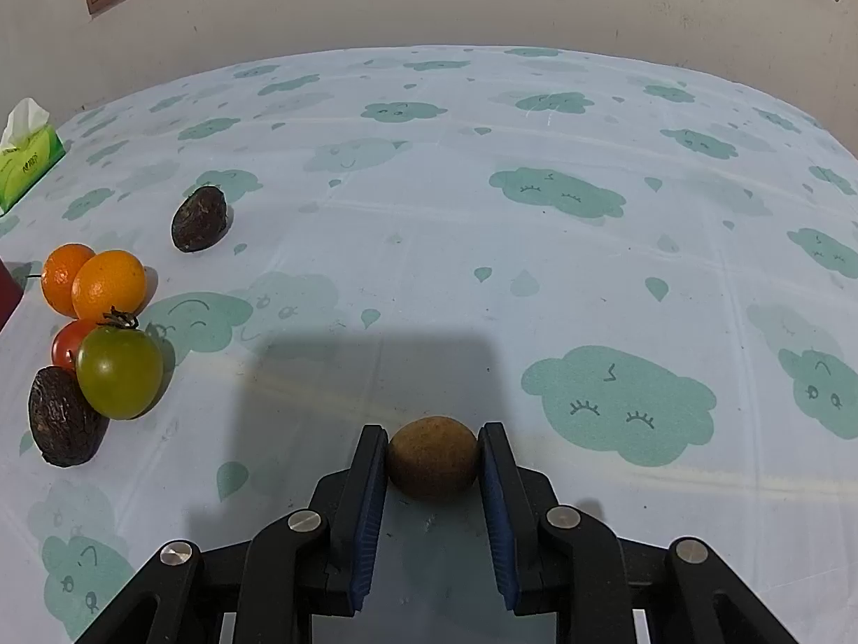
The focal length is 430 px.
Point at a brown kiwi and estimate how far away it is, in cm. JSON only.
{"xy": [434, 457], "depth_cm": 10.8}
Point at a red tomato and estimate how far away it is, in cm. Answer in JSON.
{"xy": [68, 344], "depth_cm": 13.4}
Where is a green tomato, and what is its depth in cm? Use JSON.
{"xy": [119, 372], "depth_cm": 12.4}
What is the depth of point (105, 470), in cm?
12.5
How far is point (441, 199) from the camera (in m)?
0.215
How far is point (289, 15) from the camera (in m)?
0.594
